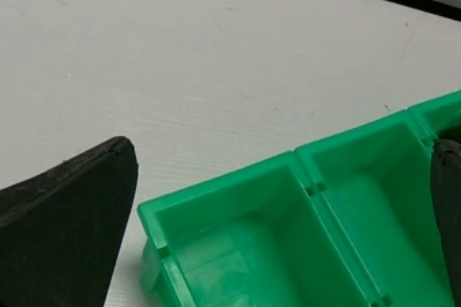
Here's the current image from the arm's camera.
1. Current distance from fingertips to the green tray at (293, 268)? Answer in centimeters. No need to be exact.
29 cm.
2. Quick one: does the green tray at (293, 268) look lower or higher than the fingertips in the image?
Lower.
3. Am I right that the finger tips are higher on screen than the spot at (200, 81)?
No.
